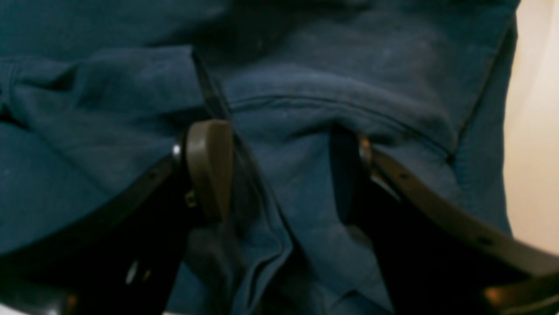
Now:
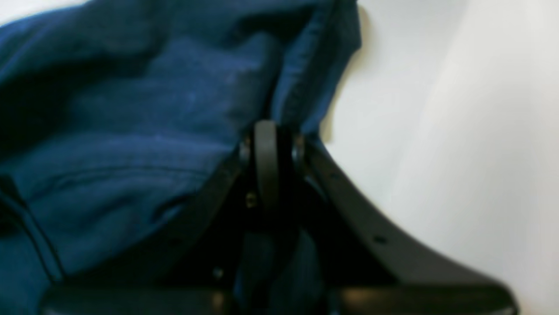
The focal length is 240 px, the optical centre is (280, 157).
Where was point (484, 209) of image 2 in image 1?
[556, 191]
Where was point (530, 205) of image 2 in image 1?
out of view
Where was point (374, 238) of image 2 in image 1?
on the gripper
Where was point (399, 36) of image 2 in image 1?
[523, 31]
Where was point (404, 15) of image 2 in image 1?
[530, 15]
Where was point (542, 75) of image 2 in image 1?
out of view
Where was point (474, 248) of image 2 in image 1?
[542, 221]
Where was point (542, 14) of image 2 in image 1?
out of view
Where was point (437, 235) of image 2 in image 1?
[518, 204]
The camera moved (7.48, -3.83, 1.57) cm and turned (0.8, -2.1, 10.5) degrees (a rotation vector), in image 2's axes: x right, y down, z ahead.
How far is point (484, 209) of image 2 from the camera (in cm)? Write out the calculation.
Match in image 1: (556, 191)
Lens distortion: too large to triangulate
Depth ≈ 13.0 cm
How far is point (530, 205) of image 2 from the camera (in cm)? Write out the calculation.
Match in image 1: out of view, so can't triangulate
Depth ≈ 13.4 cm
